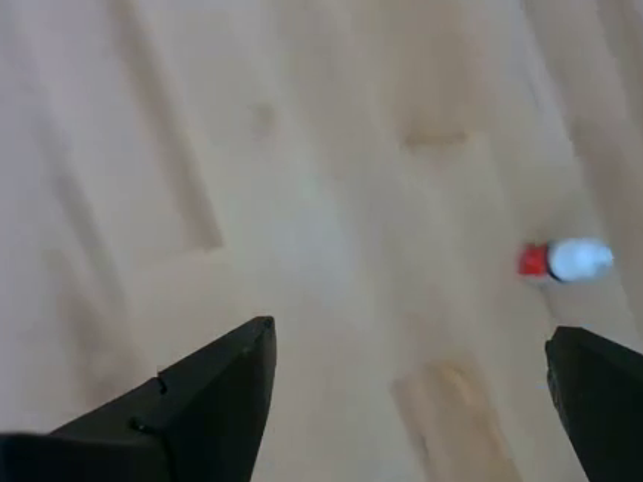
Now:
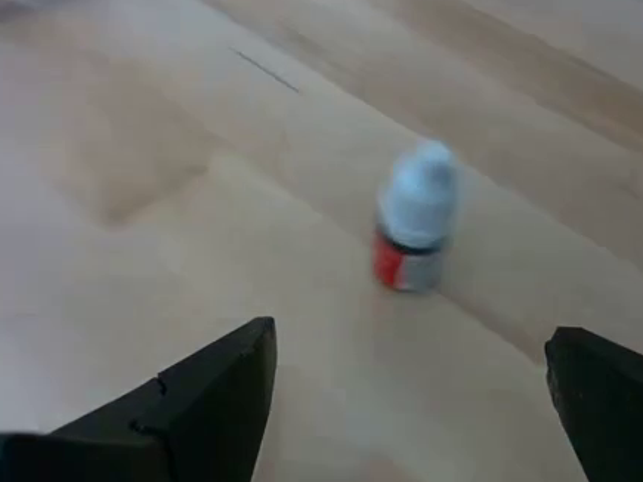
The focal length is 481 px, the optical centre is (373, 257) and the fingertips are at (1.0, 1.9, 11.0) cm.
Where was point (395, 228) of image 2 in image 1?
[555, 265]
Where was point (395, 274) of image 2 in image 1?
[531, 274]
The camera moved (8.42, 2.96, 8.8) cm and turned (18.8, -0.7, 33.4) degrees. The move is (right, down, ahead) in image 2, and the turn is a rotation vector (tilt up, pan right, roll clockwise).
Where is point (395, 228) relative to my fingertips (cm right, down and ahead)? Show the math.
Same point in image 1: (555, 265)
Lens distortion: small
Corrected for the turn = (555, 265) rotated by (-18.8, 0.7, -33.4) degrees = (585, 311)
Shift in x = 585 - 395 = 190 px
Pixels from centre = 585 - 373 = 212 px
Depth = (focal length * move right - pixels from centre * move ahead) / shift = (481 * 8.42 - 212 * 8.8) / 190 = (4050.02 - 1865.6) / 190 = 2184.42 / 190 = 11.5 cm
Right of the camera = (x - centre x) * depth / focal length = (395 - 373) * 11.5 / 481 = 0.5 cm
Down from the camera = (y - centre y) * depth / focal length = (228 - 257) * 11.5 / 481 = -0.7 cm
From the fingertips = (right, down, depth) - fingertips = (0.5, -0.7, 11.5) - (1.0, 1.9, 11.0) = (-0.5, -2.6, 0.5) cm
Between the fingers? no
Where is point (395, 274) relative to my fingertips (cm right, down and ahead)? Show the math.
Same point in image 1: (531, 274)
Lens distortion: small
Corrected for the turn = (531, 274) rotated by (-18.8, 0.7, -33.4) degrees = (571, 332)
Shift in x = 571 - 395 = 176 px
Pixels from centre = 571 - 373 = 198 px
Depth = (focal length * move right - pixels from centre * move ahead) / shift = (481 * 8.42 - 198 * 8.8) / 176 = (4050.02 - 1742.4) / 176 = 2307.62 / 176 = 13.1 cm
Right of the camera = (x - centre x) * depth / focal length = (395 - 373) * 13.1 / 481 = 0.6 cm
Down from the camera = (y - centre y) * depth / focal length = (274 - 257) * 13.1 / 481 = 0.5 cm
From the fingertips = (right, down, depth) - fingertips = (0.6, 0.5, 13.1) - (1.0, 1.9, 11.0) = (-0.4, -1.4, 2.1) cm
Between the fingers? no
